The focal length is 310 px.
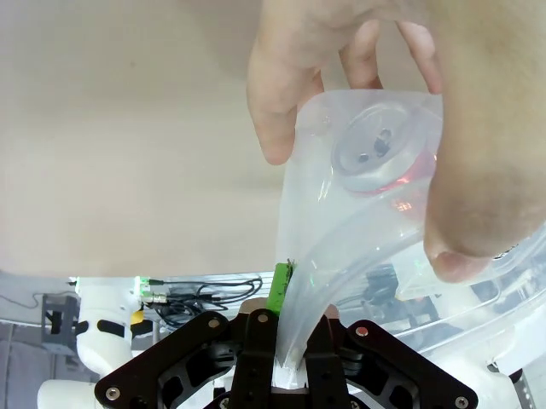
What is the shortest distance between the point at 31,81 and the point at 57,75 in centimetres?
3.0

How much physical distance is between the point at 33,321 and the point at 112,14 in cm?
343.9

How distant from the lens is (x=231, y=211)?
0.38m

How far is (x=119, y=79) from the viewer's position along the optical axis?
232mm

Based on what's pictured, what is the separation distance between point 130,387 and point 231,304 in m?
0.81

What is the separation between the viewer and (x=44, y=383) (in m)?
0.38

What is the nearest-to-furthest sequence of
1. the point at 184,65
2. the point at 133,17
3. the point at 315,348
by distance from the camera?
the point at 315,348
the point at 133,17
the point at 184,65

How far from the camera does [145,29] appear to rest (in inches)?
8.09

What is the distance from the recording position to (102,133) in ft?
0.87

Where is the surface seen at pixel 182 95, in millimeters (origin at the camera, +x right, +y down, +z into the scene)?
(-81, -102, 257)

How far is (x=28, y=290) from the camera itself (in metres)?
1.95

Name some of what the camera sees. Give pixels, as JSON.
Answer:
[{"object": "can", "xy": [379, 152]}]

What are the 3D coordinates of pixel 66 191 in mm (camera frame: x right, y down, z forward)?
(-243, -21, 307)

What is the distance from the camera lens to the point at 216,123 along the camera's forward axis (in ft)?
0.94

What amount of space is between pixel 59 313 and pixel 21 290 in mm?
397

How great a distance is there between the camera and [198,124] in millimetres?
284

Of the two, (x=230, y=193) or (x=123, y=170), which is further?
(x=230, y=193)

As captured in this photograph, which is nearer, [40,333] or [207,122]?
[207,122]
